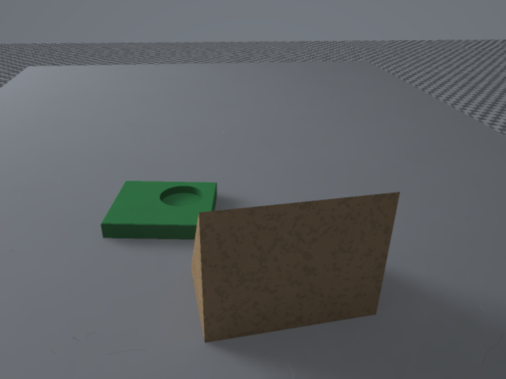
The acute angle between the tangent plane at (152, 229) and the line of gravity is 1 degree.
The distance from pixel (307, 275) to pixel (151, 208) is 0.128 metres.
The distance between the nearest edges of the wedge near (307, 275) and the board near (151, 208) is 0.025 metres.
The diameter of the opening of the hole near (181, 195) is 0.029 metres.
